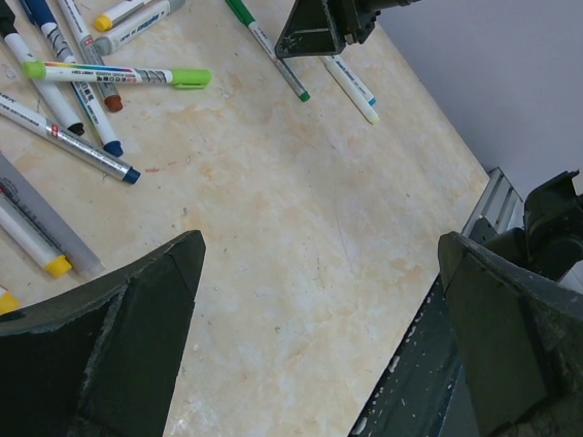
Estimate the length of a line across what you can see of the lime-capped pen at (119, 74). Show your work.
Physical size ≈ 13.5 cm
Endpoints: (24, 70), (210, 79)
Size in pixels = √((210 − 24)² + (79 − 70)²) = 186 px
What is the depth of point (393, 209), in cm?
44.7
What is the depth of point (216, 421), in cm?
22.1
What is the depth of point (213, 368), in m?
0.233
